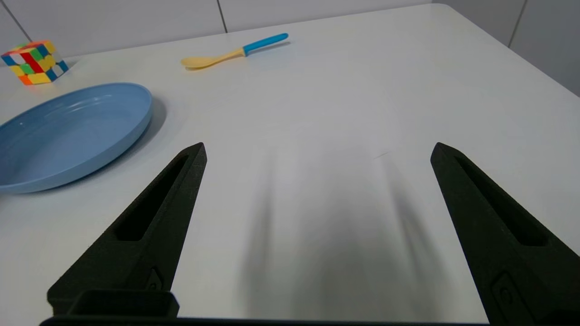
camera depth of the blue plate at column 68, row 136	343 mm.
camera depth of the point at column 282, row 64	426 mm.
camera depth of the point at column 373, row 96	335 mm.
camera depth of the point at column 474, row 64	362 mm.
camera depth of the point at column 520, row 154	244 mm.
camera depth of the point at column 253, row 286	189 mm.
